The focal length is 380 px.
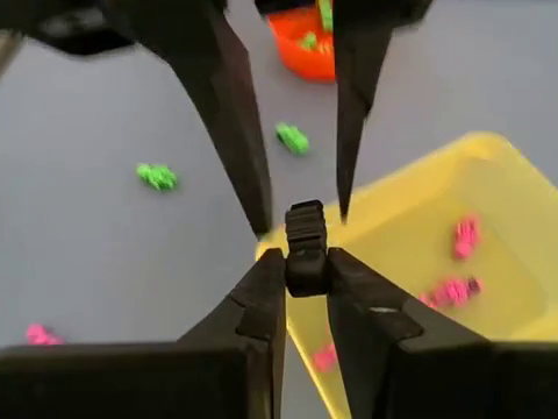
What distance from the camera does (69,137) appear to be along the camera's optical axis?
35.9 cm

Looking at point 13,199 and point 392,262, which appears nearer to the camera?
point 392,262

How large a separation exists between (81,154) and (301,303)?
9.69 inches

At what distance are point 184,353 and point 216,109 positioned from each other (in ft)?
0.279

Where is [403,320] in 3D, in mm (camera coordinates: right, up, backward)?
(22, -19, -66)

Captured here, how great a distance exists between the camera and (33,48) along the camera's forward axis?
42.3 centimetres

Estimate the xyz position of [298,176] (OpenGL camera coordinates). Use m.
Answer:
(0.016, 0.028, -0.325)

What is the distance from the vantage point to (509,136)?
332mm

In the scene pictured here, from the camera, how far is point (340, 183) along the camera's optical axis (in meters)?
0.113

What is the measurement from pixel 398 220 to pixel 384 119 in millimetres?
103

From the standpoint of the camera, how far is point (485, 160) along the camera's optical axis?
0.267 metres

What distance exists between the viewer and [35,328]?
10.56 inches

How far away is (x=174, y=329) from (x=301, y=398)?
101mm

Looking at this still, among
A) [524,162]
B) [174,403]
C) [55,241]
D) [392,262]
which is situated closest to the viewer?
[174,403]

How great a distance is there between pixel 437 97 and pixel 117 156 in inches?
11.90

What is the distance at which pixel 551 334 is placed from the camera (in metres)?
0.217

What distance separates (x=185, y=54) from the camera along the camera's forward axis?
0.342 feet

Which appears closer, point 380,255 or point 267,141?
point 380,255

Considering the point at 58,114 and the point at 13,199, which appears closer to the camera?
the point at 13,199

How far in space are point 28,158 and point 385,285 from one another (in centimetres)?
38.1

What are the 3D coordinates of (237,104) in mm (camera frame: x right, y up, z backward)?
(-12, 31, -112)

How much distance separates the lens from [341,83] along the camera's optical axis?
0.105 meters

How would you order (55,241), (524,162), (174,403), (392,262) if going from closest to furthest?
(174,403)
(524,162)
(392,262)
(55,241)
